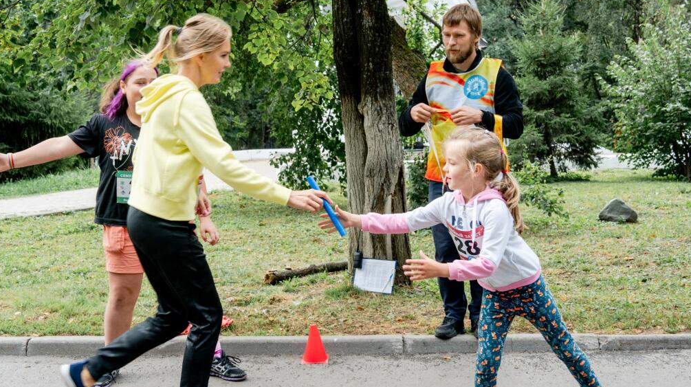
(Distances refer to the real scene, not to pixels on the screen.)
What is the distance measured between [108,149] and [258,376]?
169 cm

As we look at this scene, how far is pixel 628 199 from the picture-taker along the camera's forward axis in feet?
44.0

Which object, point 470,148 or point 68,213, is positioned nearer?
point 470,148

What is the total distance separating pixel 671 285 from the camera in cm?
636

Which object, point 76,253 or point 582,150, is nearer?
point 76,253

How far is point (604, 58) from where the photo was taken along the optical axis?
32467 mm

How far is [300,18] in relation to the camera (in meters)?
9.56

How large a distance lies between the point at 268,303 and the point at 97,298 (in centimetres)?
159

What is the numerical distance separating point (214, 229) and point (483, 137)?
165 centimetres

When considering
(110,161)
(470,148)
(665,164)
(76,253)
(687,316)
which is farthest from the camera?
(665,164)

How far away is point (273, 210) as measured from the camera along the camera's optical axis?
13.6 m

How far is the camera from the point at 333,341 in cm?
502

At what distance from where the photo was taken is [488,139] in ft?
11.2

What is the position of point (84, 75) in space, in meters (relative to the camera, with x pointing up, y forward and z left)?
(1.16, 7.10, 2.56)

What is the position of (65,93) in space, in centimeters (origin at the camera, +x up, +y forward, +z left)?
(117, 846, 326)

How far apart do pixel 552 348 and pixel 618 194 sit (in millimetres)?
11965

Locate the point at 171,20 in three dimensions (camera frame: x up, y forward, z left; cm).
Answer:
(151, 631, 152)

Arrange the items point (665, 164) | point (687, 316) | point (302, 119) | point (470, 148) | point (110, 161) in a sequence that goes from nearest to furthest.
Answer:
point (470, 148) < point (110, 161) < point (687, 316) < point (302, 119) < point (665, 164)

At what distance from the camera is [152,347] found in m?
3.45

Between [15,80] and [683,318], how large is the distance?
23.0 ft

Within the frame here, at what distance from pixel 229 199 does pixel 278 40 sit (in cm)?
841

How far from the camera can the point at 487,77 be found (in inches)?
184

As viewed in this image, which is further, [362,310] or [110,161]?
[362,310]
